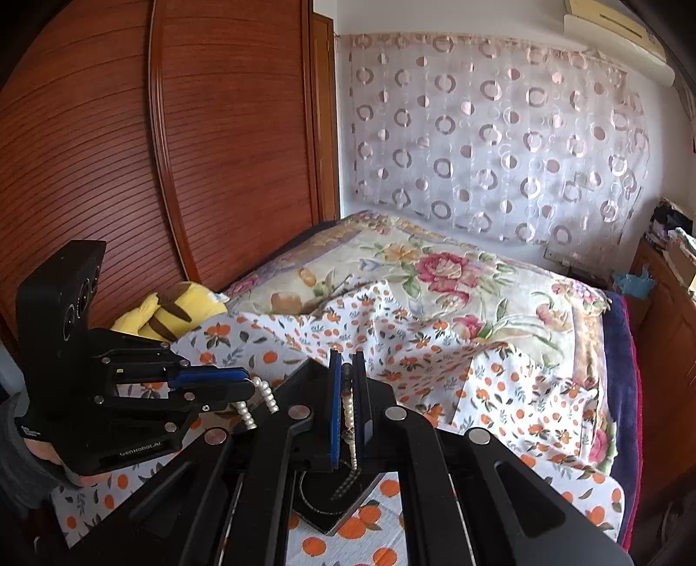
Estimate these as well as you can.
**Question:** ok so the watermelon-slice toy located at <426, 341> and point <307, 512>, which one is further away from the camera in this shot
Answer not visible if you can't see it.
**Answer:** not visible

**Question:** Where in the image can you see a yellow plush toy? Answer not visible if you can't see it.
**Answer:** <174, 308>

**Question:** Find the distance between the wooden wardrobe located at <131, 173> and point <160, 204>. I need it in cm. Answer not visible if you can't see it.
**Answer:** About 15.7 centimeters

